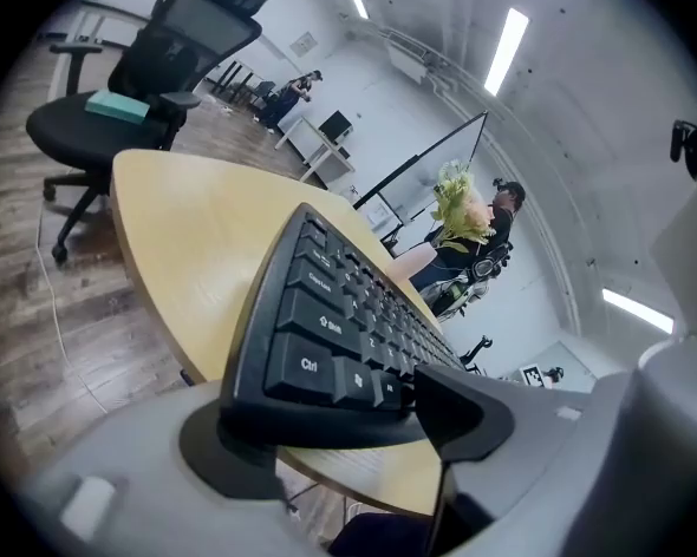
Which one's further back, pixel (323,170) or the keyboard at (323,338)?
Pixel (323,170).
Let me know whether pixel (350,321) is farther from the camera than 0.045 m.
Yes.
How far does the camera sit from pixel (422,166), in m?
1.040 m.
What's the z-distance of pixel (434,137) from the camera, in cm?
247.5 cm.
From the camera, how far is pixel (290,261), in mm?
99 mm.
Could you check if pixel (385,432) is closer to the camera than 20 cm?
Yes.
